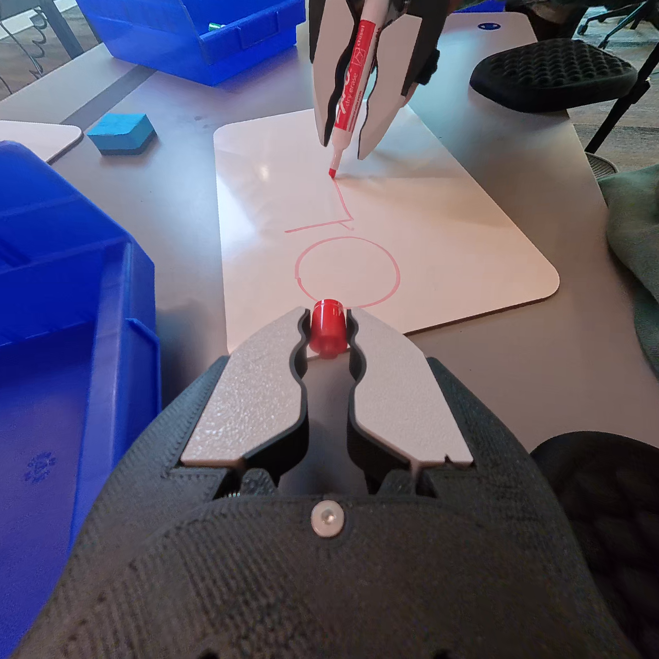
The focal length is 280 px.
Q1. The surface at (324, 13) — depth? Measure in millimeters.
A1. Roughly 203 millimeters from the viewpoint.

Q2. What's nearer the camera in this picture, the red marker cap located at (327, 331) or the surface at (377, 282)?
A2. the red marker cap located at (327, 331)

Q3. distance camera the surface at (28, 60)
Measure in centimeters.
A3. Roughly 257.9 centimeters from the viewpoint.

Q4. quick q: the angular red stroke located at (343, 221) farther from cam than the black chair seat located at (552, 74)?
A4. no

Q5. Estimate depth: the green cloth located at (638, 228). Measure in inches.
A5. Its depth is about 7.3 inches.

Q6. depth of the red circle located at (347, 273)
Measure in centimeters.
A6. Its depth is about 20.5 centimeters.

